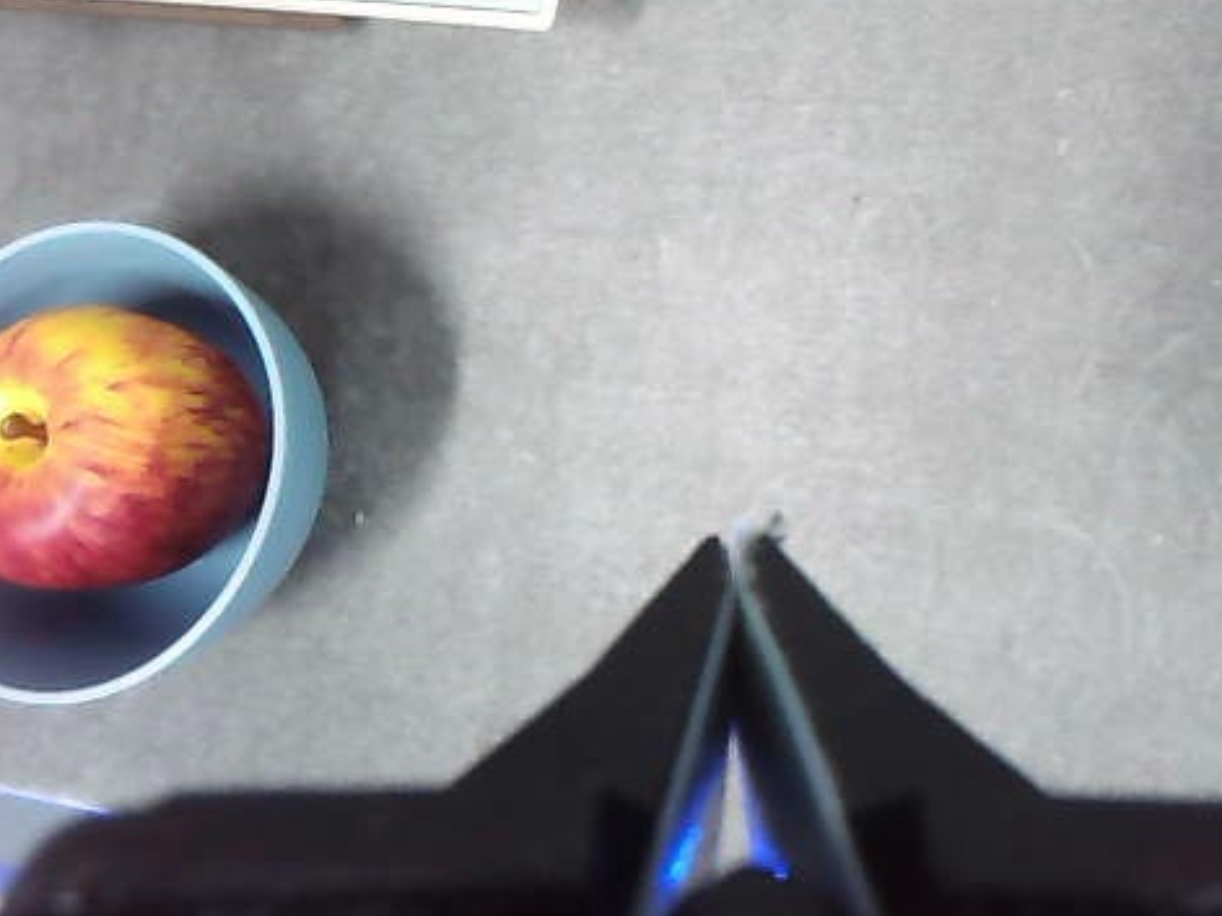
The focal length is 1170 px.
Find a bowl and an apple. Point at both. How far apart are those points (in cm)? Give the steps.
Bowl: pixel (22, 642), depth ≈ 30.3 cm
Apple: pixel (94, 439), depth ≈ 28.3 cm
Offset in the image plane ≈ 6.2 cm
Depth offset = 30.3 - 28.3 = 2.0 cm
Distance = sqrt(offset in the image plane^2 + depth offset^2) = sqrt(6.2^2 + 2.0^2) = 6.5 cm
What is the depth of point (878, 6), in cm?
33.3
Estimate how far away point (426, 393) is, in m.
0.340
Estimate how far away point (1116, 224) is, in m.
0.311
